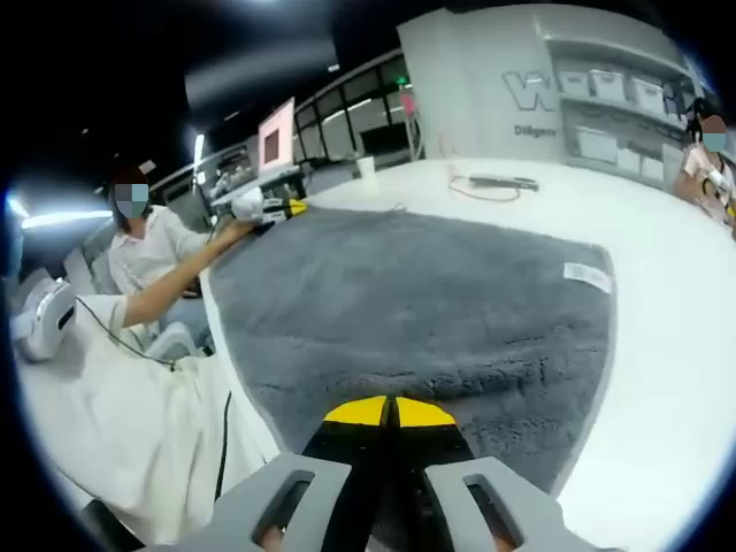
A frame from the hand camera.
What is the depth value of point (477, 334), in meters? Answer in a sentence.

The camera sees point (477, 334) at a depth of 0.153 meters.

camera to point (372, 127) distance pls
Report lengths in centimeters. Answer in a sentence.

In camera coordinates, point (372, 127) has a depth of 310.8 centimeters.

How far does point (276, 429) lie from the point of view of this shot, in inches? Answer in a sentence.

From the viewpoint of this photo, point (276, 429) is 4.8 inches away.

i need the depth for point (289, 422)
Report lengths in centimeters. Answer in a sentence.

Point (289, 422) is at a depth of 12.6 centimeters.

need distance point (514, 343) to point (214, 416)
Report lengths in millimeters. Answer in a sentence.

As the crow flies, point (514, 343) to point (214, 416) is 346 millimeters.

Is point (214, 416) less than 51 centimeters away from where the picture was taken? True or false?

true

